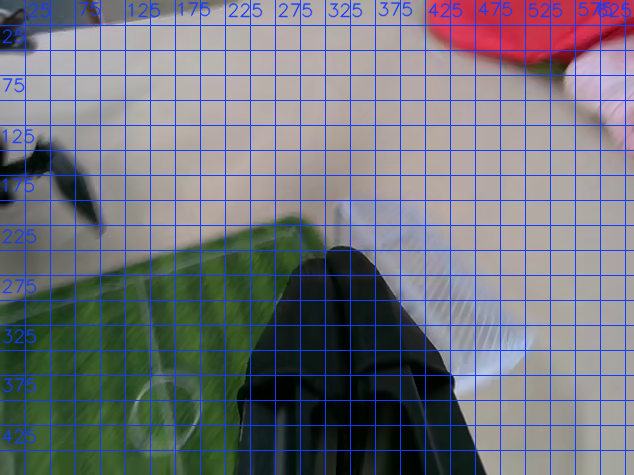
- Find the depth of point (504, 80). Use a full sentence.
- In this image, the depth of point (504, 80) is roughly 0.443m.
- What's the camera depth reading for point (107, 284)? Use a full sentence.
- The range from the camera to point (107, 284) is 0.244m.
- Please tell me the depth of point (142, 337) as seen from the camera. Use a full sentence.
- The depth of point (142, 337) is 0.222m.
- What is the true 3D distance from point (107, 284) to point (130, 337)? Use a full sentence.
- The distance separating point (107, 284) and point (130, 337) is roughly 0.044m.
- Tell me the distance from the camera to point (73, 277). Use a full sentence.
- As far as I can tell, point (73, 277) is 0.248m from the camera.
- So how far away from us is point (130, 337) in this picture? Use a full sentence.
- The camera sees point (130, 337) at a depth of 0.221m.
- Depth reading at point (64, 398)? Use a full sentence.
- Point (64, 398) appears at a camera distance of 0.198m.
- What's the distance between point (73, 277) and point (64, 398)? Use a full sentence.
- As the crow flies, point (73, 277) to point (64, 398) is 0.080m.
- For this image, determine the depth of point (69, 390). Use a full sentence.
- From where the picture was taken, point (69, 390) is about 0.201m away.
